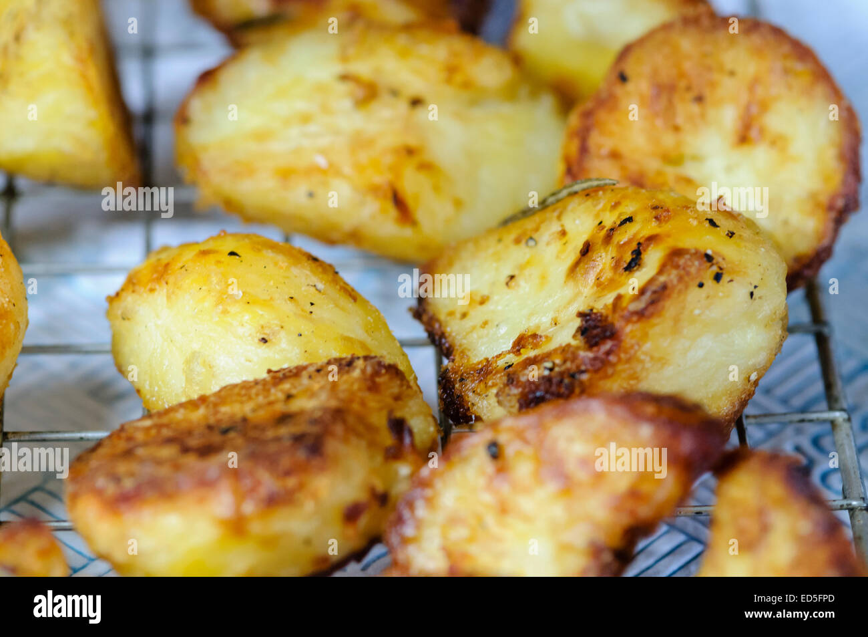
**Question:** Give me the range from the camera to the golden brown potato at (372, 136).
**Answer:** 23.0 centimetres

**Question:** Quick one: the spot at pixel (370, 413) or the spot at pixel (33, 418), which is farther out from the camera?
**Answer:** the spot at pixel (33, 418)

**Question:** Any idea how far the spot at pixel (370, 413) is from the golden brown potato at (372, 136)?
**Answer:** 6.4 centimetres

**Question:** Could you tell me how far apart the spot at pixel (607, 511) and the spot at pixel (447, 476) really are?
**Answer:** 2.0 centimetres

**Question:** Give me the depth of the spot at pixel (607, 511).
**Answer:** 16.8 centimetres

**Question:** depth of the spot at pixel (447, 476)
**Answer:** 17.5 centimetres

